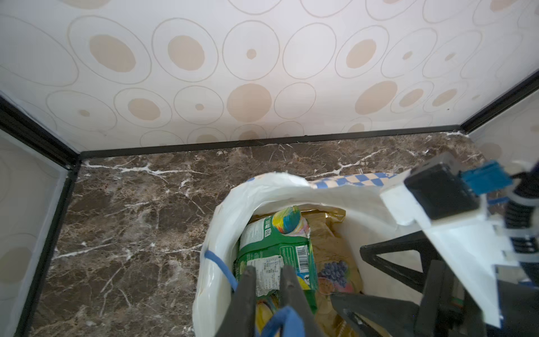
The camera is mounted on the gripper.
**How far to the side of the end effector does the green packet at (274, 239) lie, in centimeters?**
Roughly 1.4 cm right for the green packet at (274, 239).

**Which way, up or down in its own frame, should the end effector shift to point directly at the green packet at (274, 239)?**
In the gripper frame, pointing straight at the green packet at (274, 239) requires the gripper to move down.

